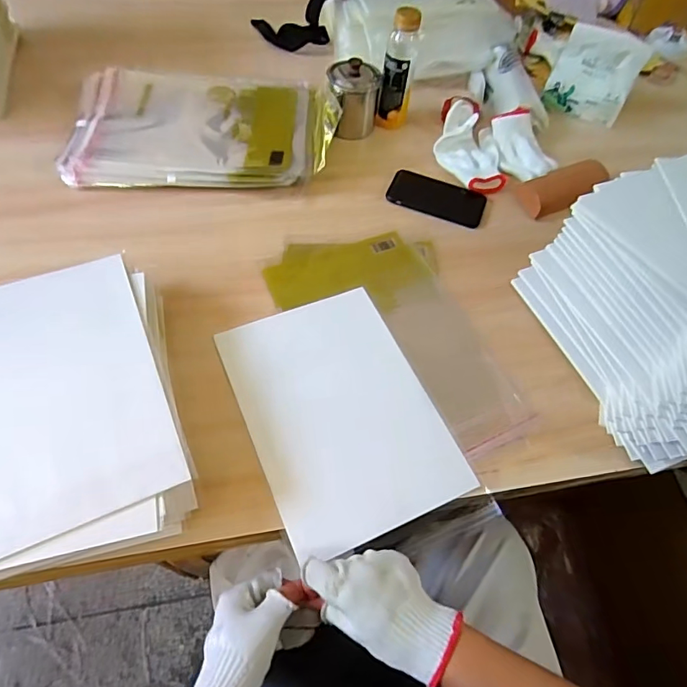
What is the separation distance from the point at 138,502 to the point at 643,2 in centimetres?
129.2

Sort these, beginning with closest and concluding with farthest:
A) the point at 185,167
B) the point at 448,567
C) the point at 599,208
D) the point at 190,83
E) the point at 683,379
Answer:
the point at 683,379 < the point at 599,208 < the point at 448,567 < the point at 185,167 < the point at 190,83

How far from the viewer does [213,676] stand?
0.374m

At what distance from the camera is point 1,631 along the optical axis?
3.463 feet

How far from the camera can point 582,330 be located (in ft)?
1.909

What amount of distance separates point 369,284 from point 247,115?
14.06 inches

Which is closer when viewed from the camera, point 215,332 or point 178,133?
point 215,332

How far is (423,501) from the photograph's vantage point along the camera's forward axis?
1.665 ft

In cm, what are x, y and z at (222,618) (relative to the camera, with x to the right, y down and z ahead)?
(-10.3, 23.6, 40.7)

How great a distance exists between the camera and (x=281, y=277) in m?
0.650

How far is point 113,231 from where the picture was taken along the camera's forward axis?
0.702m

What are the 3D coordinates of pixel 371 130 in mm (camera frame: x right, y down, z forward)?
(48, -368, 823)

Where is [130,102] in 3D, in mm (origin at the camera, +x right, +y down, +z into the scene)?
(-342, -386, 763)

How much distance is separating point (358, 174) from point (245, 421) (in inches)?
17.16

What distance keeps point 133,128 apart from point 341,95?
1.077 feet

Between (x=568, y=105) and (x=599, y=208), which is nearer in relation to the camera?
(x=599, y=208)

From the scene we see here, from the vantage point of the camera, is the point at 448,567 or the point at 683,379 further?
the point at 448,567

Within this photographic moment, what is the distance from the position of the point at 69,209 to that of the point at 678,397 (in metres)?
0.803

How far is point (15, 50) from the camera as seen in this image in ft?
2.736

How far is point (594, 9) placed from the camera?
3.232 ft

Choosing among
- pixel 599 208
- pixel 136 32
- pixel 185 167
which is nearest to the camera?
pixel 599 208

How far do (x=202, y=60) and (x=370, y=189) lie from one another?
17.87 inches

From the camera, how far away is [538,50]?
92.2 centimetres
